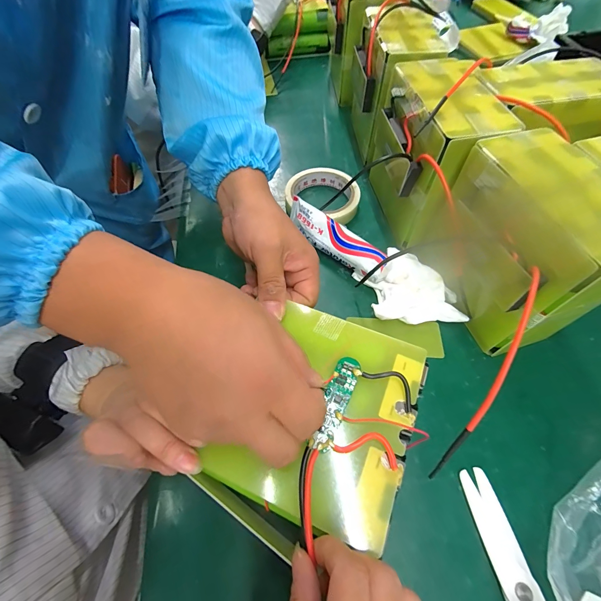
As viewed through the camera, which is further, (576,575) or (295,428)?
(576,575)

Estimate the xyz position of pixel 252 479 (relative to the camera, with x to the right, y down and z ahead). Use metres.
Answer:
(-0.030, 0.112, 0.190)

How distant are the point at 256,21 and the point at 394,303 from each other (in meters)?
0.567

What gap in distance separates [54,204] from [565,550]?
1.211ft

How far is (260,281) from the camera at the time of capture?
24.1cm

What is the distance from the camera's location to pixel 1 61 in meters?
0.243

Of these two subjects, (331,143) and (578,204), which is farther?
(331,143)

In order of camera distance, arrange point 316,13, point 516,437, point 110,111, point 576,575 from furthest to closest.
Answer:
point 316,13 → point 110,111 → point 516,437 → point 576,575

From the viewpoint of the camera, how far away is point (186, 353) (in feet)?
0.490

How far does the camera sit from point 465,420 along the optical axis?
0.272 metres

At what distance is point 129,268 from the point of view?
152 mm

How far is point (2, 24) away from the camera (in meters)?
0.227

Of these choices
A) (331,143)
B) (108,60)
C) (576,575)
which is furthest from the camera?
(331,143)

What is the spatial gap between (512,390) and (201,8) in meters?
0.457

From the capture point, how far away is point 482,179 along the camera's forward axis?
0.826 ft

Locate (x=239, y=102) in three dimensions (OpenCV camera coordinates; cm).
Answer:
(-5.6, -18.3, 28.2)

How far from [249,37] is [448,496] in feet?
1.492

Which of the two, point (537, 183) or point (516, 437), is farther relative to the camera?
point (516, 437)

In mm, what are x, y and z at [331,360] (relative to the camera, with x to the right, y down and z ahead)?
(24, 45, 229)

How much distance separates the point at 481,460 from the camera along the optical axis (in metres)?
0.256

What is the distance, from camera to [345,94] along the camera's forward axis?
537 mm

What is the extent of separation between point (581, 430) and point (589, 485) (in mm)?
68

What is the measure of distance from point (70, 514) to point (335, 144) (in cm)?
55.9
